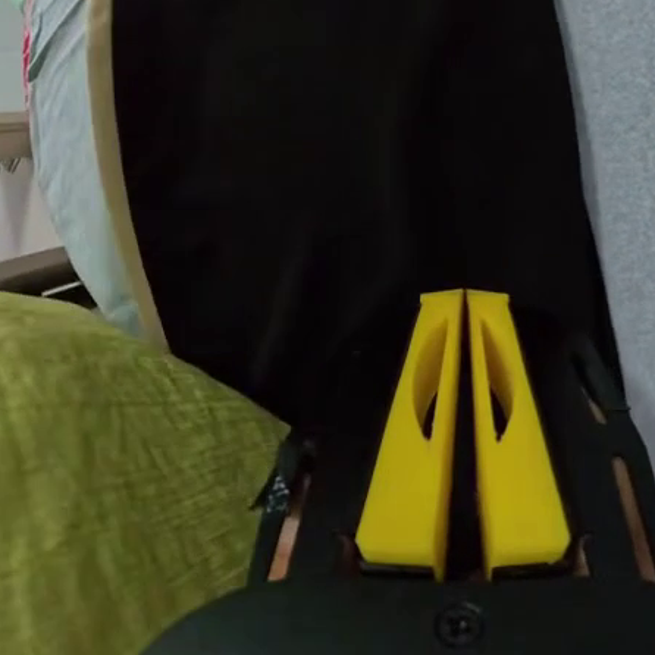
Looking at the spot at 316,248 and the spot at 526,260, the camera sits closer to the spot at 526,260.
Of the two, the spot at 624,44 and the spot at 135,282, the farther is the spot at 135,282.
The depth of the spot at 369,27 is 26.4 cm.
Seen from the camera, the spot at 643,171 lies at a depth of 21.0 cm.
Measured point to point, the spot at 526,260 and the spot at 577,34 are 16.9 cm apart.
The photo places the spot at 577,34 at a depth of 20.6 cm.
